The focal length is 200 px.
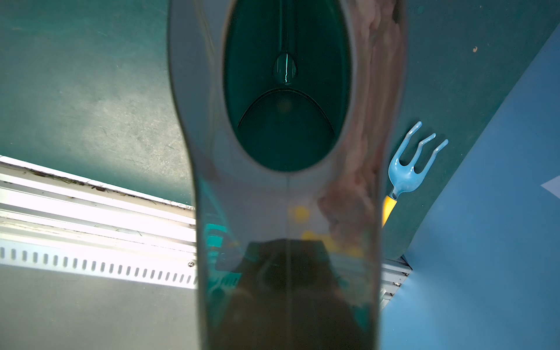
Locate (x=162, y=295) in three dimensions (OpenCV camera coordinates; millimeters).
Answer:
(-202, 207, 337)

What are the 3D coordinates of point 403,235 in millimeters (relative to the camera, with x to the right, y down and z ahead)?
(260, 136, 413)

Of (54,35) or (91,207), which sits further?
(91,207)

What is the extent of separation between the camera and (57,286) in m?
0.291

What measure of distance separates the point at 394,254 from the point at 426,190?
148 millimetres

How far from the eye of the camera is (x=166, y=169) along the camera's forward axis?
26.5cm

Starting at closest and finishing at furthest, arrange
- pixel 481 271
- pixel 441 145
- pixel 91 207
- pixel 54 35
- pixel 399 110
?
pixel 54 35, pixel 91 207, pixel 399 110, pixel 441 145, pixel 481 271

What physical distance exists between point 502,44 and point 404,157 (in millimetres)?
215

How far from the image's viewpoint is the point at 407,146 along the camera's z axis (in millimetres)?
333

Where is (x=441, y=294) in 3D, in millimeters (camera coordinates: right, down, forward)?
(341, 253, 415)

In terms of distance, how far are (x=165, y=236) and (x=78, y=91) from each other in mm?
201

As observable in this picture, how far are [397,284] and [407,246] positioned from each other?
0.117 m

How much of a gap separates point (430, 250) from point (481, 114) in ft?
0.913

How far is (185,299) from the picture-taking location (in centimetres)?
35.1

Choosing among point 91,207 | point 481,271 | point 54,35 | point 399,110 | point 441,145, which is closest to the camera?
point 54,35

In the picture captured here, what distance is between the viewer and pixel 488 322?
355 mm

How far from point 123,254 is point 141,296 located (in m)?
0.087

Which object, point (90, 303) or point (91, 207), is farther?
point (90, 303)

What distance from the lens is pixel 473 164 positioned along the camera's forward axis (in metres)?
0.376

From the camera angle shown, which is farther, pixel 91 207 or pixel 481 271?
pixel 481 271

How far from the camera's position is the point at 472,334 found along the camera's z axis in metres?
0.372

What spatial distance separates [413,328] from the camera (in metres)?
0.452

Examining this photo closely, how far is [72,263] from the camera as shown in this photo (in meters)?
0.284
